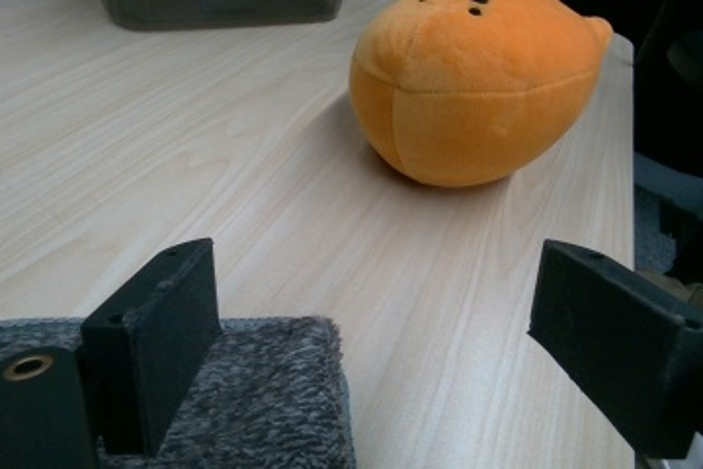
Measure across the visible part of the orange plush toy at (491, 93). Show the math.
Actual size ~ 12.0 cm
Endpoints: (350, 93), (590, 93)
Size in the image = 590 - 350 = 240 px
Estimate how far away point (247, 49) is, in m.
0.33
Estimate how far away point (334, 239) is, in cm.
22.0
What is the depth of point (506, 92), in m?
0.19
